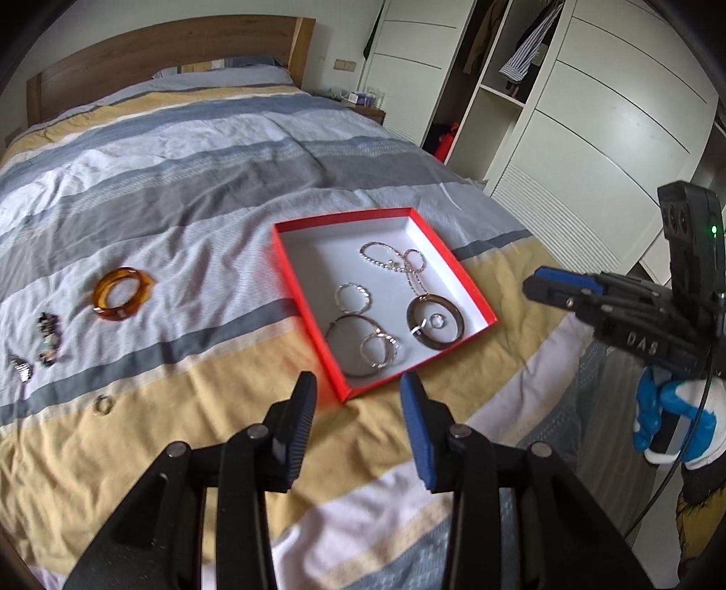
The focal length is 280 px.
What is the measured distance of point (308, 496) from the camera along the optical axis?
0.573ft

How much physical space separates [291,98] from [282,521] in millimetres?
1276

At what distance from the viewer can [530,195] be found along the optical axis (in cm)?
101.2

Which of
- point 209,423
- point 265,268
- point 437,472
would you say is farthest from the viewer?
point 265,268

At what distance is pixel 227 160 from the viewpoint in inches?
17.49

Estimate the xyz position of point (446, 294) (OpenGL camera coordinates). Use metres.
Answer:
(0.114, 0.015, -0.355)

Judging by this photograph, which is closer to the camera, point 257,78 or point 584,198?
point 584,198

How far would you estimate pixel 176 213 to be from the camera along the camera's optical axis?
1.077ft

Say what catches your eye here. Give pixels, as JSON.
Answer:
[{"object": "silver necklace", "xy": [394, 261]}, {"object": "brown bangle", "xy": [436, 321]}, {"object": "amber bangle", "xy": [119, 294]}, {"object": "thin bangle", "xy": [350, 338]}, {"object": "small ring", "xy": [102, 404]}, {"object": "twisted silver bangle", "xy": [353, 297]}]

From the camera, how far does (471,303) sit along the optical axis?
336mm

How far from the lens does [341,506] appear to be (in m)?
0.175

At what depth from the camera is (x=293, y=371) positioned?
0.240 metres

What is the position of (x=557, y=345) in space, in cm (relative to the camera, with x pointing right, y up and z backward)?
(30.0, -5.9, -34.1)

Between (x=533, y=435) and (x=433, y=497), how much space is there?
0.475ft

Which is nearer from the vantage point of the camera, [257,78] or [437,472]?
[437,472]

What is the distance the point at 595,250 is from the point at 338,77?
1928 mm

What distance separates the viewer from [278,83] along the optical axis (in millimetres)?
1054

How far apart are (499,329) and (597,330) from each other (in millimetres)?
231
